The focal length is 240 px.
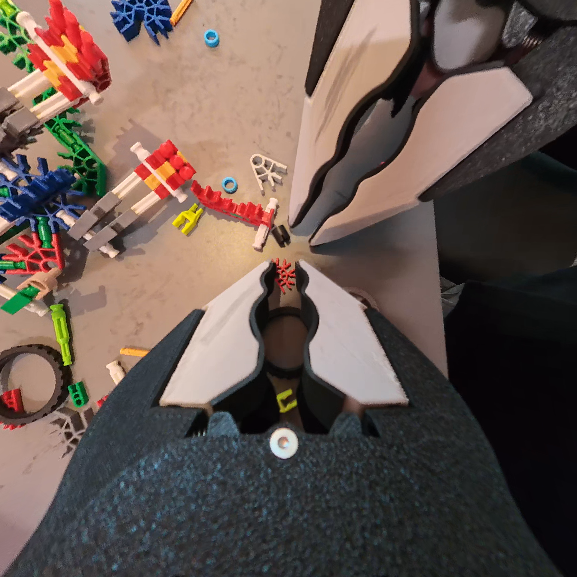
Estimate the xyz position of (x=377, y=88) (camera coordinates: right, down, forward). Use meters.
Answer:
(0.033, -0.075, 0.090)

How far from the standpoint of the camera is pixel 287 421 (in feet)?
0.50

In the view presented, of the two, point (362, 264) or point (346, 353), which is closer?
point (346, 353)

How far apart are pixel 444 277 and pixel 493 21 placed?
755mm

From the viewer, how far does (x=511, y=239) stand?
0.66 meters

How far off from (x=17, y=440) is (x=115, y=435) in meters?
0.16

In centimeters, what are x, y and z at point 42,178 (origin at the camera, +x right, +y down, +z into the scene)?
(-12.3, -5.5, 12.1)

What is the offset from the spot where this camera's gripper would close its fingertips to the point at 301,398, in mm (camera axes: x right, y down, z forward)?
(8, 85, 1)

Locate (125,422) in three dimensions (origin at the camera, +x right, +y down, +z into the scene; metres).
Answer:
(-0.039, 0.032, 0.059)

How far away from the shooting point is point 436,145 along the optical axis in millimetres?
90

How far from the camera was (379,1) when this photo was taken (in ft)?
0.26

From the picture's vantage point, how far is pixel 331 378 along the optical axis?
0.07 m

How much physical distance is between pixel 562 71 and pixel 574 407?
0.17 metres

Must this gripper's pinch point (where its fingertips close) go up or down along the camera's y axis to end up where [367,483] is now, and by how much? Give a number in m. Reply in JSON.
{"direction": "down", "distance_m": 0.052}

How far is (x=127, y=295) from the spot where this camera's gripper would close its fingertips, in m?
0.10

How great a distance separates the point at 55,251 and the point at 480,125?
0.673ft

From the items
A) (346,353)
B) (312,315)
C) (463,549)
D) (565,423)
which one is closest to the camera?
(463,549)

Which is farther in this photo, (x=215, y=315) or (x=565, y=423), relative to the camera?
(x=565, y=423)

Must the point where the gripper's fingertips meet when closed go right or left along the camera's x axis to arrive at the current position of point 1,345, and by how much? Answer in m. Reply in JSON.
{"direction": "left", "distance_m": 0.176}

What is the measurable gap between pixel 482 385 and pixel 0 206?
0.30 meters

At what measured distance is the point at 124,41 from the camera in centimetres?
16.1

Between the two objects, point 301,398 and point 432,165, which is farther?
point 301,398

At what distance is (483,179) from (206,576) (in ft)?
2.94

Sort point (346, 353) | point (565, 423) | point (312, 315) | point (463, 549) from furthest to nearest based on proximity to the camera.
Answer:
point (565, 423) > point (312, 315) > point (346, 353) > point (463, 549)

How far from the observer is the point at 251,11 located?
0.544 feet

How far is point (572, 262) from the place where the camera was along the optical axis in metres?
0.66

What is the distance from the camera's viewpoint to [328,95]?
9.8 centimetres
